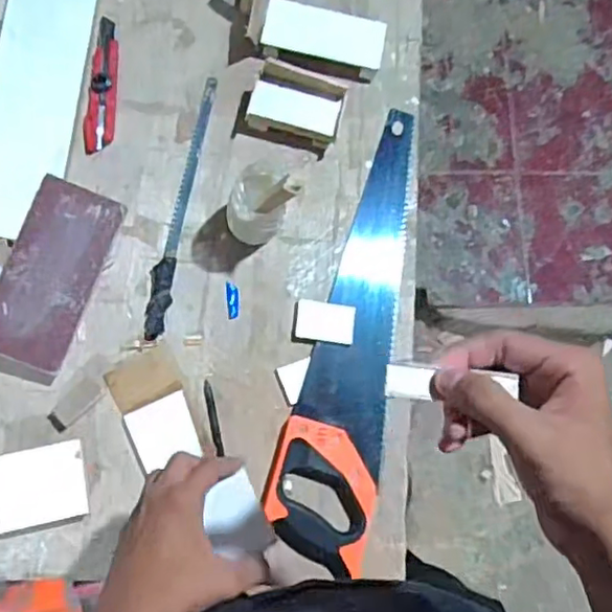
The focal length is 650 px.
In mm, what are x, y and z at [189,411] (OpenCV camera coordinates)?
(-124, 113, 694)

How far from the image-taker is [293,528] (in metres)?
0.678

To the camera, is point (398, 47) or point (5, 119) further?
point (398, 47)

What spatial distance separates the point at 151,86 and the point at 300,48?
0.183m

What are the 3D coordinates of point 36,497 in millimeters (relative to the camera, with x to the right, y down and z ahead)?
(-270, 191, 645)

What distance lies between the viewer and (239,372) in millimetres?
717

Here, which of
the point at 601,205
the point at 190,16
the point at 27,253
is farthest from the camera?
the point at 601,205

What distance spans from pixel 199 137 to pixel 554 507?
58.6cm

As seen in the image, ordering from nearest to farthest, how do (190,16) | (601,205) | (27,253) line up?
(27,253) < (190,16) < (601,205)

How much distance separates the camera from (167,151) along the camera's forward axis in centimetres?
75.1

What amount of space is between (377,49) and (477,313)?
0.726 m

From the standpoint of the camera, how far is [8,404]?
67.6cm

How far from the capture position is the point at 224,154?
757 mm

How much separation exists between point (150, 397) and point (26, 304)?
0.518 ft

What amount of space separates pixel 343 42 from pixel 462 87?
0.730 meters

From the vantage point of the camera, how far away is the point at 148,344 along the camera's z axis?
706 millimetres

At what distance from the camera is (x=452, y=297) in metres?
1.370

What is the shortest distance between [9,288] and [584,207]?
3.921 feet

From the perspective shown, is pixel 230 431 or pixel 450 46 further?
pixel 450 46

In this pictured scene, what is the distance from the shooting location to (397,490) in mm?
722

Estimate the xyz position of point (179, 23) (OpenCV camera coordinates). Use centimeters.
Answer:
(-15.2, -33.8, 77.7)

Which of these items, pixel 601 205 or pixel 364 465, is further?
pixel 601 205

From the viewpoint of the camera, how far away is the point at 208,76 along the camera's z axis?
2.522 feet
